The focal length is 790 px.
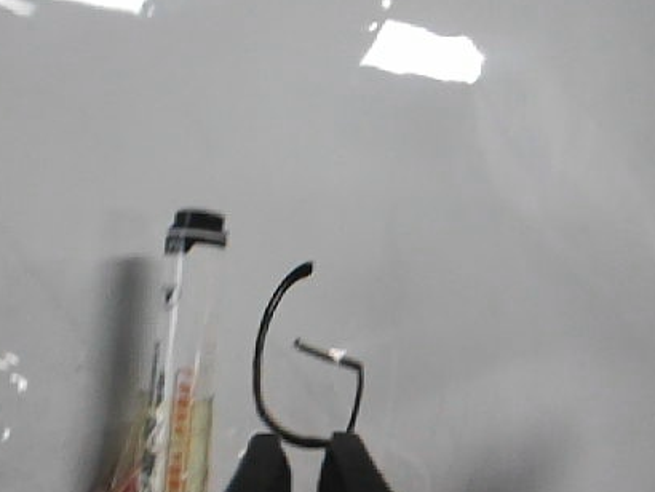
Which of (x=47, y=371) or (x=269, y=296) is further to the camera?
(x=269, y=296)

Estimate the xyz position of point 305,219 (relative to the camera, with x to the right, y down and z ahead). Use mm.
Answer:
(-7, -9, 261)

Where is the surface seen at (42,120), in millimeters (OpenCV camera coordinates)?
(-71, -31, 196)

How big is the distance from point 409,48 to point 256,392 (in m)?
0.15

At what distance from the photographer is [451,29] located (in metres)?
0.33

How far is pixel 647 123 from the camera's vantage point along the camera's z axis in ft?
1.52

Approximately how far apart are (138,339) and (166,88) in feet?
0.23

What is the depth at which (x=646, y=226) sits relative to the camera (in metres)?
0.46

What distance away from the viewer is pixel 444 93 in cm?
32.1

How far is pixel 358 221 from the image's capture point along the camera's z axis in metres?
0.28

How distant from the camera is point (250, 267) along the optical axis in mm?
242

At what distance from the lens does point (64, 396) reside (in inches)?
7.70

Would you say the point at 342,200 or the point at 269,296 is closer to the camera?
the point at 269,296

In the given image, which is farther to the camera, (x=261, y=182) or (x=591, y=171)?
(x=591, y=171)

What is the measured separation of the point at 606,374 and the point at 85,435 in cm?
29.5

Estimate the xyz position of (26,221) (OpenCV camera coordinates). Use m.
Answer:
(-0.074, -0.006, 0.192)

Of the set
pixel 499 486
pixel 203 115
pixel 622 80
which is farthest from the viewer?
pixel 622 80

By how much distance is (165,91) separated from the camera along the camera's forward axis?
223mm

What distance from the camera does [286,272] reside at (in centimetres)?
25.3

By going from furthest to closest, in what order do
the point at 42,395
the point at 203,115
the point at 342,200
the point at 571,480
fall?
the point at 571,480, the point at 342,200, the point at 203,115, the point at 42,395

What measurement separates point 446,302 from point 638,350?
0.18 meters

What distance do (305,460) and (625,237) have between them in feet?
0.85

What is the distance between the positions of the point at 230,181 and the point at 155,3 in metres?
0.05
